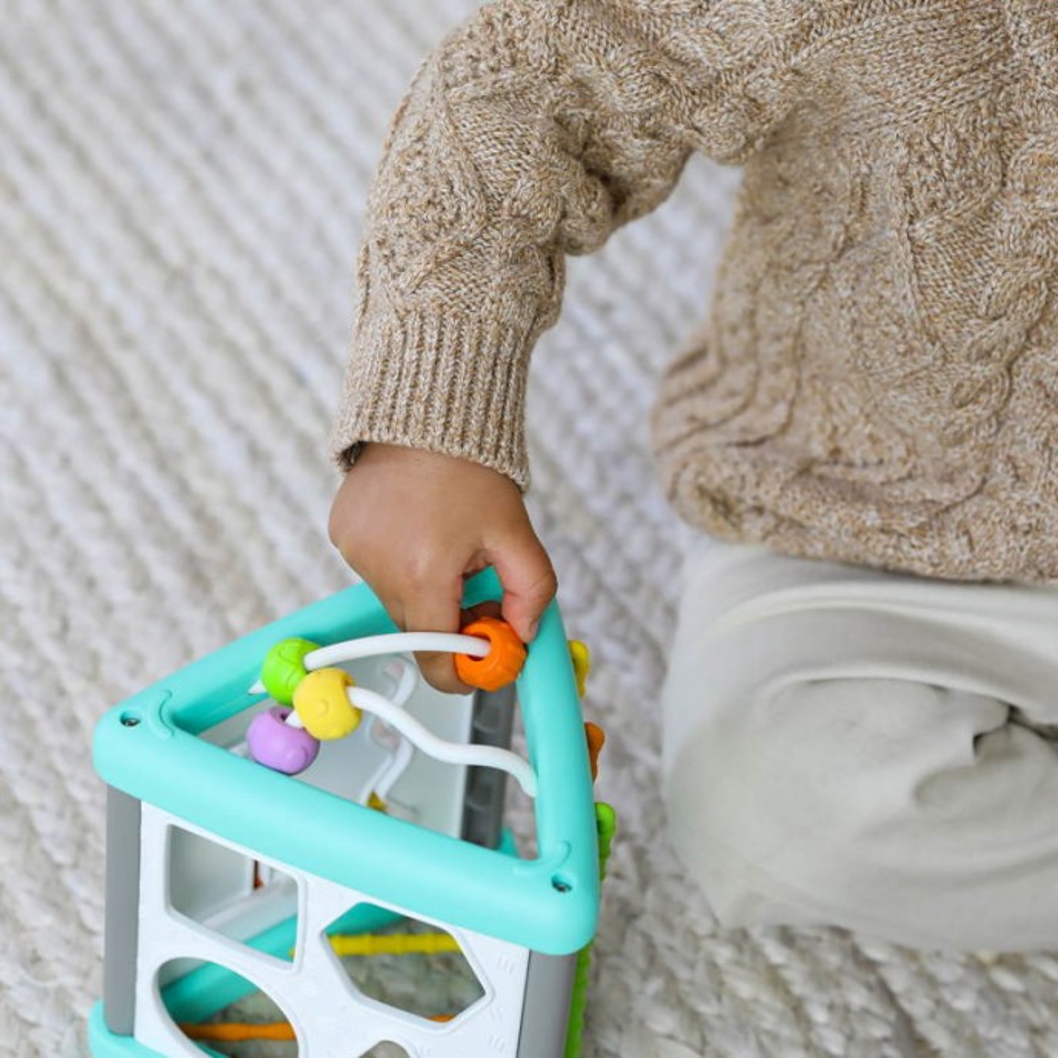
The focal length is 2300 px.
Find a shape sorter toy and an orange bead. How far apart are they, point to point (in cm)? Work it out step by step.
Shape sorter toy: at (348, 841), depth ≈ 74.9 cm
Orange bead: at (494, 658), depth ≈ 80.3 cm
Gap in the image plane ≈ 7.3 cm
Depth gap = 80.3 - 74.9 = 5.4 cm
Straight-line distance = √(gap in the image plane² + depth gap²) = √(7.3² + 5.4²) = 9.1 cm
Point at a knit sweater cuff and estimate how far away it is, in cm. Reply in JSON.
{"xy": [437, 389], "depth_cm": 83.0}
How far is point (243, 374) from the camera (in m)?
1.185
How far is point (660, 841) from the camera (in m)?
0.990
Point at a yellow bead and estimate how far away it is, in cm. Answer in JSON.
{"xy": [326, 705], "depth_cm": 78.1}
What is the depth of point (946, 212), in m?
0.853
